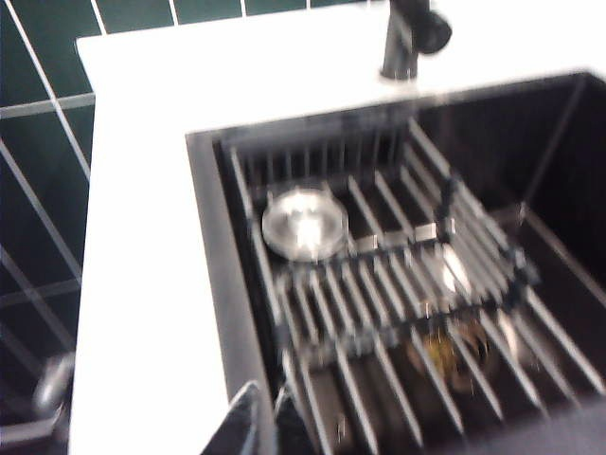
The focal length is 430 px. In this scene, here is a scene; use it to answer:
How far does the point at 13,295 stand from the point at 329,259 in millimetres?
547

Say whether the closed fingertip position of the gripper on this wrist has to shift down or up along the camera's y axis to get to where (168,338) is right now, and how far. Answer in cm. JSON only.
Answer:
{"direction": "down", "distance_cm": 3.3}

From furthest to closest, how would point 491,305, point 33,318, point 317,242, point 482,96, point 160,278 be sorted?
point 33,318
point 482,96
point 317,242
point 491,305
point 160,278

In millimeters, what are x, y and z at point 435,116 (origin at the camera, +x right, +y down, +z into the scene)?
(141, -128, 489)

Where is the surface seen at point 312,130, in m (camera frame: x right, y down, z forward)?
(0.002, -0.100, 0.435)

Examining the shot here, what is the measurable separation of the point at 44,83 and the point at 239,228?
0.987 feet

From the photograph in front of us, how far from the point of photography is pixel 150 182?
38.7cm

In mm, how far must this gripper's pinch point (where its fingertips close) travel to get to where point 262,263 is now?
235

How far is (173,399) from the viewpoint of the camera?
0.250m

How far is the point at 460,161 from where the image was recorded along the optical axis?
54.9 cm

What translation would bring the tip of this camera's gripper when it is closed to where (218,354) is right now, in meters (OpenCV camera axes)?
(-0.049, 0.041, 0.175)

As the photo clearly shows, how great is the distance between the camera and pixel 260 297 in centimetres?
32.5

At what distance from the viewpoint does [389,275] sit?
1.324ft

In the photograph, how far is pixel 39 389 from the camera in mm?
775

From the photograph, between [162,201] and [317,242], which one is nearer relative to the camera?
[162,201]

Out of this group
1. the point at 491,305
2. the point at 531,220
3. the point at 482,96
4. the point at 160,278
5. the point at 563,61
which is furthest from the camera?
the point at 531,220

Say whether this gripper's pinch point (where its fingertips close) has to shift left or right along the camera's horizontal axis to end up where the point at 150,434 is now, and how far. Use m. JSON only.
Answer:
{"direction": "left", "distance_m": 0.079}

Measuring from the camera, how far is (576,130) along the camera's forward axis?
54.0cm

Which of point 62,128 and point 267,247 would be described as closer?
point 267,247

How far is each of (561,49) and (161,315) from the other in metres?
0.594

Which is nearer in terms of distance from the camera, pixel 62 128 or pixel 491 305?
pixel 491 305

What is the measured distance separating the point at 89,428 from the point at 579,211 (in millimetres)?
582

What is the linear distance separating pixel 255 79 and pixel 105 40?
16.5cm

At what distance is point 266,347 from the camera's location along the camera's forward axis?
0.298 metres

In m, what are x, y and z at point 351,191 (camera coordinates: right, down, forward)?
(0.046, -0.043, 0.485)

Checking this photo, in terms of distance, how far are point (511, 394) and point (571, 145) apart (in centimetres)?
31.9

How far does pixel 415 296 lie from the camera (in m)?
0.388
